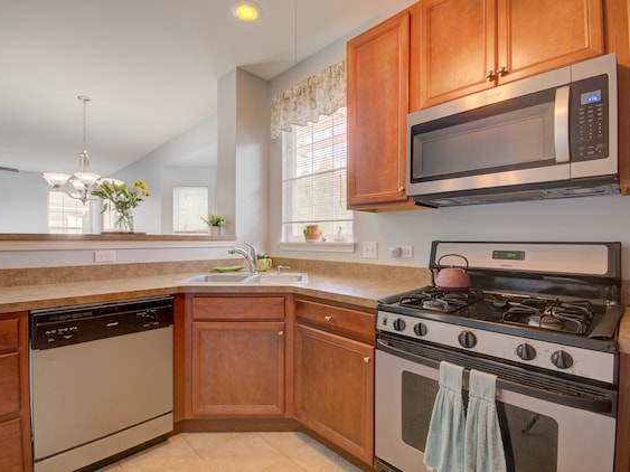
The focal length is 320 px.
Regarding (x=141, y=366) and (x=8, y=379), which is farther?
(x=141, y=366)

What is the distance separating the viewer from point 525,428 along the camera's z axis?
105 cm

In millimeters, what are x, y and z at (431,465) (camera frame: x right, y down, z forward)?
(431, 855, 1200)

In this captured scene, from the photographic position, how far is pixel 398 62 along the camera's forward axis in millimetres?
1750

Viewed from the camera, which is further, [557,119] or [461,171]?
[461,171]

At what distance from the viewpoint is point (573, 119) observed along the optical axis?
1.18m

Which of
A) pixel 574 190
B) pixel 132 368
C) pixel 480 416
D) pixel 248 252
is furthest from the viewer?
pixel 248 252

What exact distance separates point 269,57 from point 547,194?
2.29 metres

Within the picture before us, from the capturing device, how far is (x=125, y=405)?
1628 millimetres

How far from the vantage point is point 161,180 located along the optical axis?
5.19 meters

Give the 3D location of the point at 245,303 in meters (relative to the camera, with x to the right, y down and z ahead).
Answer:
(-0.41, 0.39, 1.85)

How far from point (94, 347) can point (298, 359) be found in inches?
41.0

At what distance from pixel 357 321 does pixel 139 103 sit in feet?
11.4

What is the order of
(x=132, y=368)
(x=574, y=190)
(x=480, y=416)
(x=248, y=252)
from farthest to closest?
1. (x=248, y=252)
2. (x=132, y=368)
3. (x=574, y=190)
4. (x=480, y=416)

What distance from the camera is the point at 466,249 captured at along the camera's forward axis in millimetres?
1744

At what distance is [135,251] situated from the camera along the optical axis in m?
2.20

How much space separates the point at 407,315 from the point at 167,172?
16.4ft

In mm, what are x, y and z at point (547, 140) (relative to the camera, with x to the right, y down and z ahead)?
(884, -364, 1241)

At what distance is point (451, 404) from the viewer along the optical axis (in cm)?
116

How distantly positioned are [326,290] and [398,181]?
0.71 m

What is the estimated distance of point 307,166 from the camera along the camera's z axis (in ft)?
8.96

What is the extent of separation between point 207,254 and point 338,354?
144 cm

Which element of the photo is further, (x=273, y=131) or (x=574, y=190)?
(x=273, y=131)
